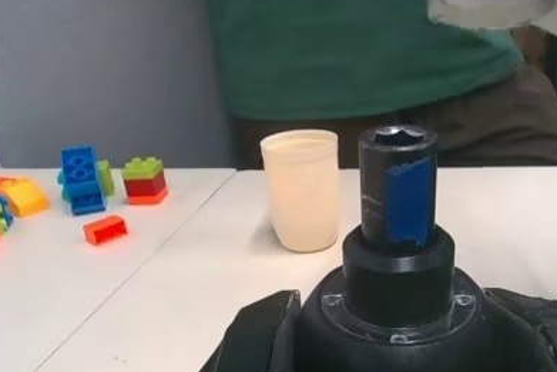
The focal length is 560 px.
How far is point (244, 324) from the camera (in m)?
0.079
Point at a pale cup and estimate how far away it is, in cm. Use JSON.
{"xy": [305, 187], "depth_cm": 43.4}
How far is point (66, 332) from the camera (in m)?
0.382
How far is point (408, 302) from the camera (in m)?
0.076
